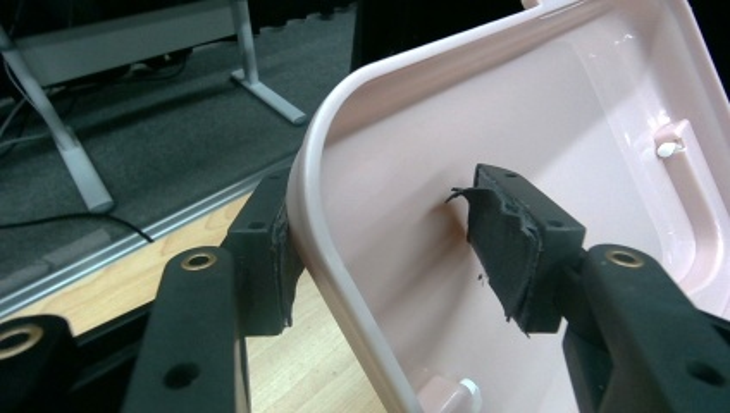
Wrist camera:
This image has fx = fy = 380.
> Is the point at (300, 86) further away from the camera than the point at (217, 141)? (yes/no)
yes
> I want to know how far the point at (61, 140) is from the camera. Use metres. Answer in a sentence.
I'd say 1.29 metres.
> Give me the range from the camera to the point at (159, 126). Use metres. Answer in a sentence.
It's 1.50 metres away.
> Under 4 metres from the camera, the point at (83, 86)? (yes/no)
yes
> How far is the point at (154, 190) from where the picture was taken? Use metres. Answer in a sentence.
It's about 1.27 metres away.
